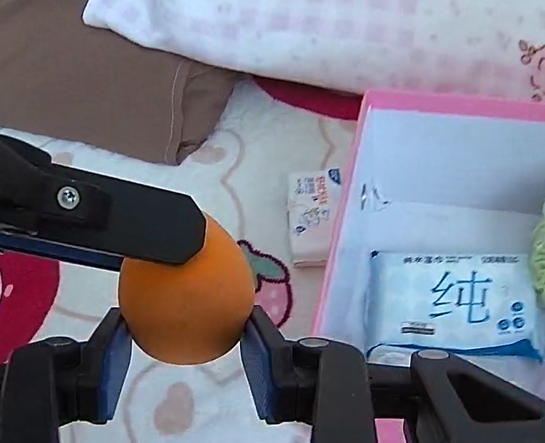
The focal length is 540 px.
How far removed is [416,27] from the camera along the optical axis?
42.7 cm

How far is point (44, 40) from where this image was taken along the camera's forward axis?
492 mm

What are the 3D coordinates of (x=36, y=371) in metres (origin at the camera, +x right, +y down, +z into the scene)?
(-0.039, 0.026, 0.083)

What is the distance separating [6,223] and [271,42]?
37.1 cm

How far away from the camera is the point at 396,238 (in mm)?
405

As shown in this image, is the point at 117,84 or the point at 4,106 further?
the point at 4,106

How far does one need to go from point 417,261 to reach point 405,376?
281mm

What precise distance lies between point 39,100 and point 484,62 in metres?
0.430

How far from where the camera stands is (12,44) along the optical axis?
0.505 metres

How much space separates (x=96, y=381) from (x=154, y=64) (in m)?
0.424

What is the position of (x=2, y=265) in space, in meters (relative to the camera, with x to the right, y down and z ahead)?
(-0.235, 0.041, 0.437)

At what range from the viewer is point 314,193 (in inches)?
16.52

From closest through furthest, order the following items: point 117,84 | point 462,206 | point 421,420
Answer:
point 421,420 < point 462,206 < point 117,84

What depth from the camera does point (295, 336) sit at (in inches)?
14.47

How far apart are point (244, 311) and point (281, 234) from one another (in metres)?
0.291

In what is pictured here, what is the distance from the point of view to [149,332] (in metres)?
0.128

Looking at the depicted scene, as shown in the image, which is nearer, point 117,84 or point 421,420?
point 421,420

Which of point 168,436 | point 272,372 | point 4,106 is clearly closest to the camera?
point 272,372

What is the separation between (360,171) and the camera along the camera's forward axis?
336 mm

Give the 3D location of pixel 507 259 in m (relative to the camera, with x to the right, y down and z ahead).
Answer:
(0.165, 0.027, 0.355)

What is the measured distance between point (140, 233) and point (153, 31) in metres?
0.381

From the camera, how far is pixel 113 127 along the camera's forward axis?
496 millimetres

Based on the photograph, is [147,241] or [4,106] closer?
[147,241]
